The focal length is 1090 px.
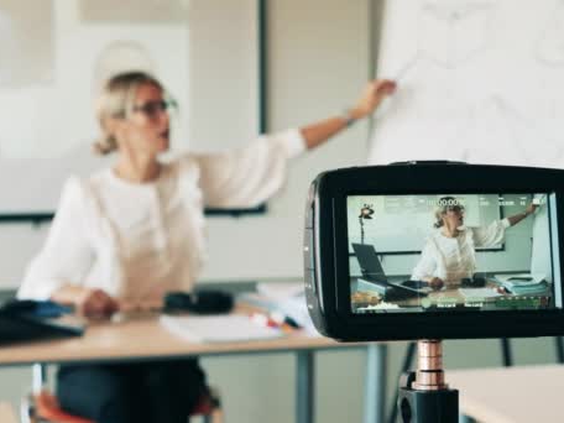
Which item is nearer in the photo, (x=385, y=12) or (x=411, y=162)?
(x=411, y=162)

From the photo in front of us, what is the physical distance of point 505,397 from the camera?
5.46 ft

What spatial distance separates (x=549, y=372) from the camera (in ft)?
5.99

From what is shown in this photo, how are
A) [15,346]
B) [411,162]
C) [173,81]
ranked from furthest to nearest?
[173,81]
[15,346]
[411,162]

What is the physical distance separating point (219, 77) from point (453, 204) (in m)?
2.64

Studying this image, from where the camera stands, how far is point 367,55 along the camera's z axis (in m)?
3.59

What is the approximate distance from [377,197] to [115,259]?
1888mm

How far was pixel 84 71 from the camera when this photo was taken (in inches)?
132

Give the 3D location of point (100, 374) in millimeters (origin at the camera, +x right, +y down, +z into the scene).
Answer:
(-406, 365, 2438)

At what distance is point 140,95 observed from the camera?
2779mm

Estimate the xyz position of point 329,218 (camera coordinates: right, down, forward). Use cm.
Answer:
(4, 1, 87)

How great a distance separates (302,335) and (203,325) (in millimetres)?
224

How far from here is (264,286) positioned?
269 centimetres

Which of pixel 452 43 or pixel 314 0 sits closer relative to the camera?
pixel 452 43

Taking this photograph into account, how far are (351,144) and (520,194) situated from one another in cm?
271

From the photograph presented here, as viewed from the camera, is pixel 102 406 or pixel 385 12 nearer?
pixel 102 406

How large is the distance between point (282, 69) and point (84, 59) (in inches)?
24.8

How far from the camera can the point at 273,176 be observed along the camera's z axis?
3.04m

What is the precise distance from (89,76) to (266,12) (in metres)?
0.60

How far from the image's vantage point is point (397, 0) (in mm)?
3024

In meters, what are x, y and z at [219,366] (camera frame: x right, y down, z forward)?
(-0.21, 0.52, 3.61)

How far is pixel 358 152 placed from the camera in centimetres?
361

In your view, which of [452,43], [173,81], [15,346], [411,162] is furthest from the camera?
[173,81]
